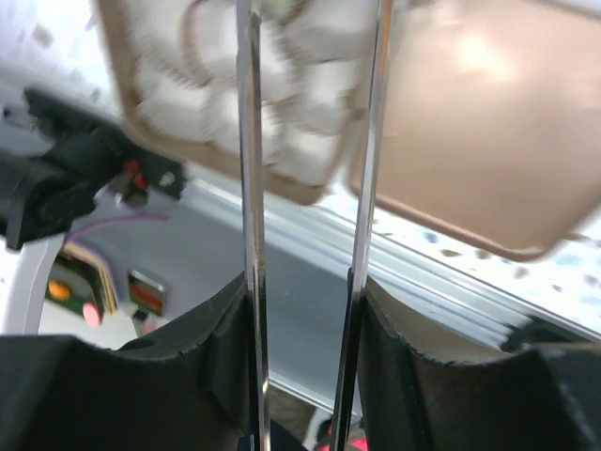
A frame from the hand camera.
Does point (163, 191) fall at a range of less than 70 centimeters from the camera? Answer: Yes.
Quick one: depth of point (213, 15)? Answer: 25.9 centimeters.
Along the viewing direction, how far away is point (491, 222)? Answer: 31.9 centimeters.
